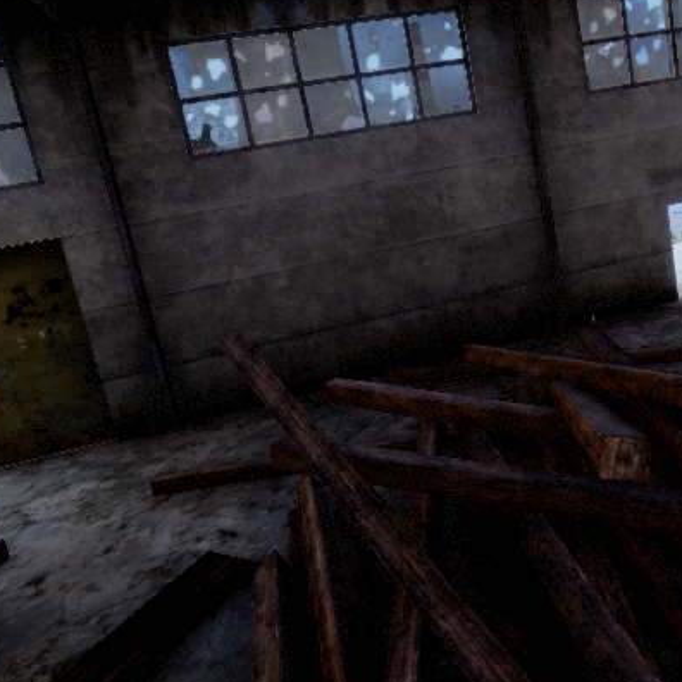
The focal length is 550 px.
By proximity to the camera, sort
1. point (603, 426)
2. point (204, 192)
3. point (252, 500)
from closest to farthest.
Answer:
1. point (603, 426)
2. point (252, 500)
3. point (204, 192)

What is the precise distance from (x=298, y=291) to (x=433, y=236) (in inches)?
113

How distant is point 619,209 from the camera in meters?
11.0

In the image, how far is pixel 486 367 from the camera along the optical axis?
32.4ft

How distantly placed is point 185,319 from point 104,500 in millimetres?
3365

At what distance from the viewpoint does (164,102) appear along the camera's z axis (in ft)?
32.5

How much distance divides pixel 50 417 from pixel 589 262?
435 inches

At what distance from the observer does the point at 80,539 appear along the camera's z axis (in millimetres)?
7847

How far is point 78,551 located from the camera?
24.8 feet

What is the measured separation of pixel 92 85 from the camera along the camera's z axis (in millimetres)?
9766

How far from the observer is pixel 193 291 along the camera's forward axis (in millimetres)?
10697

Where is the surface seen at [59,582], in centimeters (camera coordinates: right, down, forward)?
(-305, 262, 698)

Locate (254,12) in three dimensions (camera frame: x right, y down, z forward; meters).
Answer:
(-1.55, -5.94, 9.65)

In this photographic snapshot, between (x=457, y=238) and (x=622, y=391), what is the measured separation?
6607mm

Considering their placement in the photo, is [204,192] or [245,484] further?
[204,192]

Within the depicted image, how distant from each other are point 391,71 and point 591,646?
32.4 ft

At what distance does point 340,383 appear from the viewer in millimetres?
6916

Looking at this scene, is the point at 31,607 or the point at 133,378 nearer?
the point at 31,607

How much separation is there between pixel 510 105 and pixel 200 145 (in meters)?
23.5

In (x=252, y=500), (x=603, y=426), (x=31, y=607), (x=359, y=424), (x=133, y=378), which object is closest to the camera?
(x=603, y=426)

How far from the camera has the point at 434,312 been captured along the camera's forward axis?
11160 mm

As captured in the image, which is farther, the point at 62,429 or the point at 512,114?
the point at 62,429

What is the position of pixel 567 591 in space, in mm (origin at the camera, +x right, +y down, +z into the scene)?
(1385, 1502, 3369)
